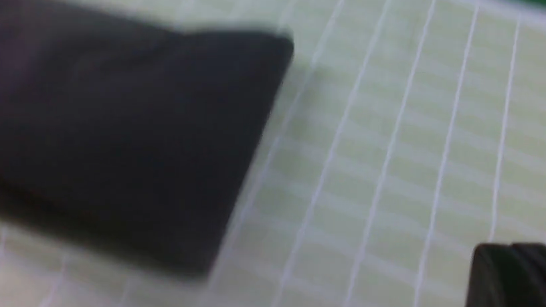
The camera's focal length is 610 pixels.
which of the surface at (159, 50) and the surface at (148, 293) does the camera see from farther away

The farther one is the surface at (159, 50).

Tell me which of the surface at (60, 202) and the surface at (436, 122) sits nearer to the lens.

The surface at (60, 202).

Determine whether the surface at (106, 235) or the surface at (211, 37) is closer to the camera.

Pretty sure it's the surface at (106, 235).

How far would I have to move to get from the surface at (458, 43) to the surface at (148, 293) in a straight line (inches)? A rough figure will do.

Looks like 17 inches.

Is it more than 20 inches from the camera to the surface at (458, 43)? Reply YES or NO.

YES

